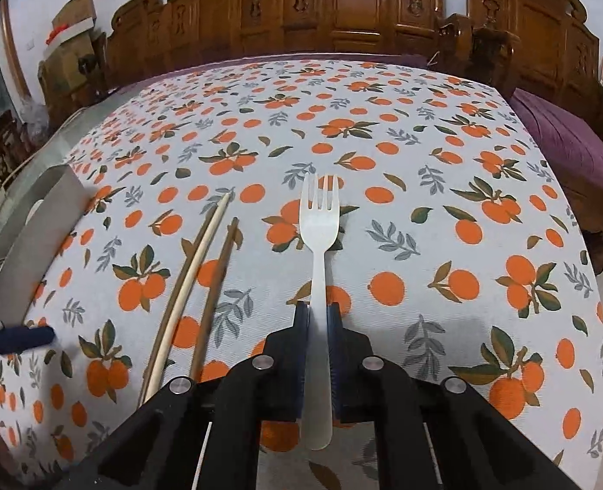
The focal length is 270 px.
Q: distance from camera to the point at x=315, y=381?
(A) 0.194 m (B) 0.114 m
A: (B) 0.114 m
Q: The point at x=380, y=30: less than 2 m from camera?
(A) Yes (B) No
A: (A) Yes
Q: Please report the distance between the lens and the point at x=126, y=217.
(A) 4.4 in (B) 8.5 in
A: (B) 8.5 in
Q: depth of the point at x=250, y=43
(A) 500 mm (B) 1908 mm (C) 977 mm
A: (C) 977 mm
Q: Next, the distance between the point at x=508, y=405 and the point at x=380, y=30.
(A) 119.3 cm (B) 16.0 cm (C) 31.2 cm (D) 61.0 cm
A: (A) 119.3 cm
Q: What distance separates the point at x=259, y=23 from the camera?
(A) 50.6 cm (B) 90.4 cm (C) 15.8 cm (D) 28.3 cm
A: (B) 90.4 cm
